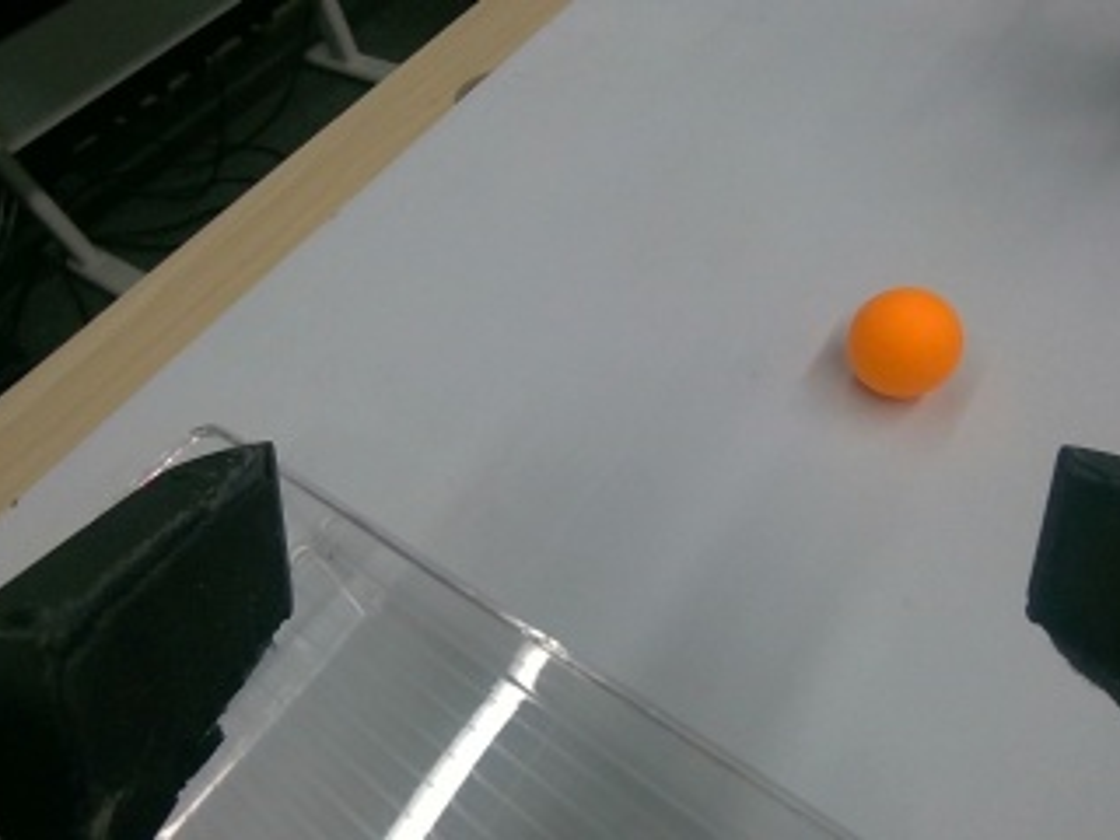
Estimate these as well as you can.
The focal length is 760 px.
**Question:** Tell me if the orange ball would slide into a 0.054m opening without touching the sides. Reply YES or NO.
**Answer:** YES

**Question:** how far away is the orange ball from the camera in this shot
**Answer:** 0.267m from the camera.

